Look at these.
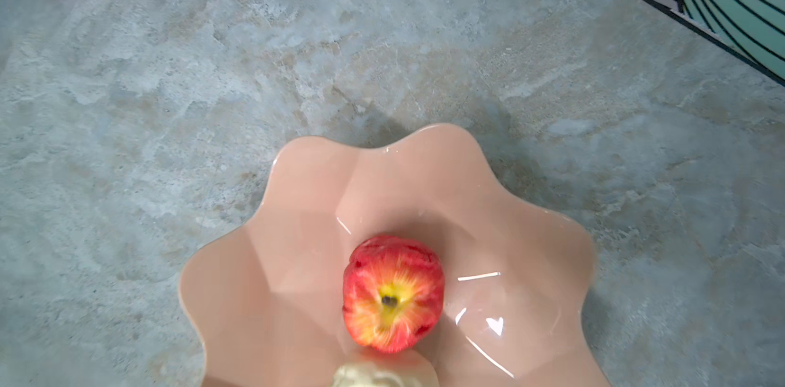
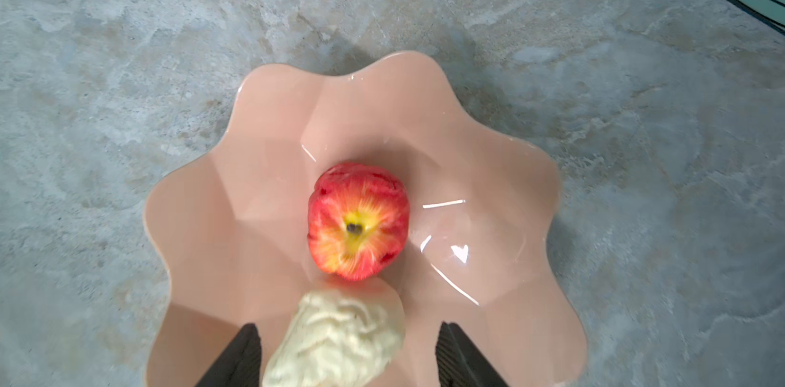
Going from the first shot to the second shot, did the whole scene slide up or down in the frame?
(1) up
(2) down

1

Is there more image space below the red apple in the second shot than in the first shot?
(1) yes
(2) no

1

